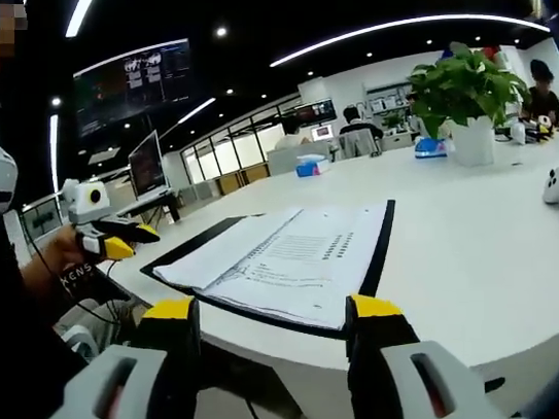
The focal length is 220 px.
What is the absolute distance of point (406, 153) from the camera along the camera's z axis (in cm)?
83.5

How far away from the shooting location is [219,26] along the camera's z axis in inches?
80.95

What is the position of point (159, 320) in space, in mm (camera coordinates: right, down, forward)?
(-52, 49, 74)

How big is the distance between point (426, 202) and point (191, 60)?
1.073 meters

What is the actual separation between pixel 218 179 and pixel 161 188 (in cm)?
495.1

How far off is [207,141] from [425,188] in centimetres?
570.7

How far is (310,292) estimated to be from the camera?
0.200 m

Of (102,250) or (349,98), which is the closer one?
(102,250)

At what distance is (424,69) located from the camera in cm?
40.2

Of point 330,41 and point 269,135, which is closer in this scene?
point 330,41

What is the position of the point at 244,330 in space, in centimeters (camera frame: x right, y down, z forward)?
(-3.3, 11.7, 18.3)

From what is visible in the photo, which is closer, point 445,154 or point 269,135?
point 445,154

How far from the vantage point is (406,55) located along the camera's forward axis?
11.492ft

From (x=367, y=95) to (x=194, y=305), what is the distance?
5464mm

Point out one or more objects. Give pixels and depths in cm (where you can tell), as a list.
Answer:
- white worktop [477,250]
- printed pages [281,260]: 28.2 cm
- potted plant [461,91]

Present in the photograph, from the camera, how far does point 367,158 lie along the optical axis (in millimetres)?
1038

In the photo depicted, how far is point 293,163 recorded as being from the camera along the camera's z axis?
1.460 meters

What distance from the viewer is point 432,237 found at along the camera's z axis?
221 mm
